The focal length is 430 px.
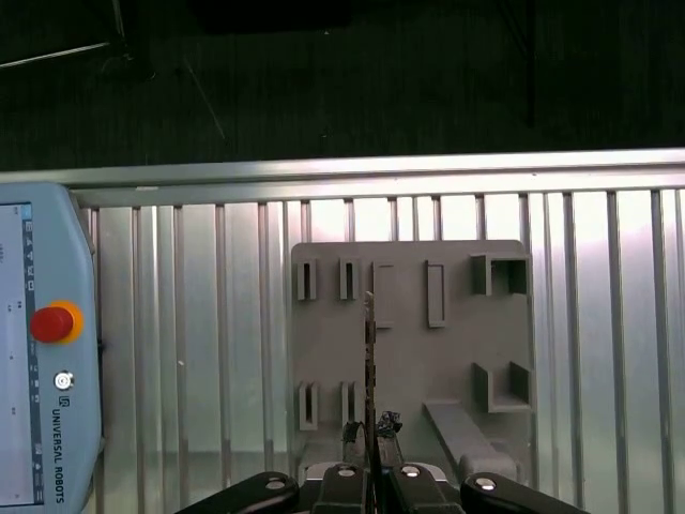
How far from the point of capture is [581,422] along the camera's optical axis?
0.375m

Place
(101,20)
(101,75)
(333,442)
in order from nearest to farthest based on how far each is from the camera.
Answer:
(333,442) < (101,20) < (101,75)

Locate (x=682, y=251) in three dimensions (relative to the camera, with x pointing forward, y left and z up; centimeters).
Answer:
(37.8, -30.7, 1.0)

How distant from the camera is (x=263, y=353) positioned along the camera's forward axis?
385 millimetres

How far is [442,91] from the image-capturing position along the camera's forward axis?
45.87 inches

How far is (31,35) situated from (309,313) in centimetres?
137.3

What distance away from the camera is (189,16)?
1.193 m

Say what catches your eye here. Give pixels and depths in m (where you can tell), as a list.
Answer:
- ram (369, 353)
- grey block (412, 369): 0.375 m

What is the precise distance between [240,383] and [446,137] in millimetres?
974

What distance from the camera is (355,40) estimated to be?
1179 millimetres

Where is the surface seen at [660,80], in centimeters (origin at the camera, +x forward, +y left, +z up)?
(115.6, -88.1, 50.1)

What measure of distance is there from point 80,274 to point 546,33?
4.286 ft

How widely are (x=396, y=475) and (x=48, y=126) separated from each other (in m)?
1.442

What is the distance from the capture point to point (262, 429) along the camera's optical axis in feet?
1.261

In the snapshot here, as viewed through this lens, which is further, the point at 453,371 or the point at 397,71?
the point at 397,71

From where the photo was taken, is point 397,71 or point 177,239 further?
point 397,71

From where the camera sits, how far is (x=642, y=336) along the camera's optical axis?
376 mm

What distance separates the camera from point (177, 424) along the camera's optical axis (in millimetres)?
387
